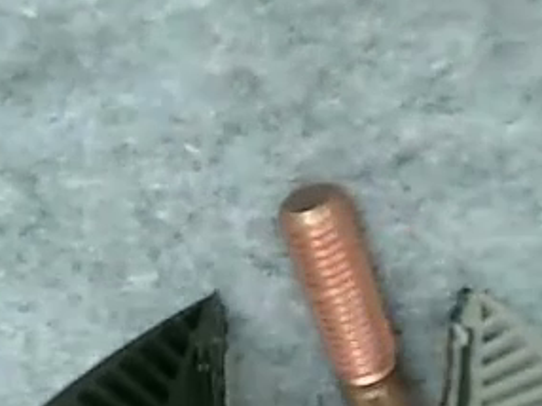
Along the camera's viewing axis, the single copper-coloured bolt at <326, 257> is 10.5 centimeters out.
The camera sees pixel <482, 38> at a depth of 9.3 centimeters.
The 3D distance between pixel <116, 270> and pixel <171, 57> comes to 3.3 centimeters.
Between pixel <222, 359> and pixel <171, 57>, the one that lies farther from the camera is pixel <222, 359>.
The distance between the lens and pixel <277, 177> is 10.4 centimeters.
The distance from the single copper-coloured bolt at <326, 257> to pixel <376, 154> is 1.4 centimeters.
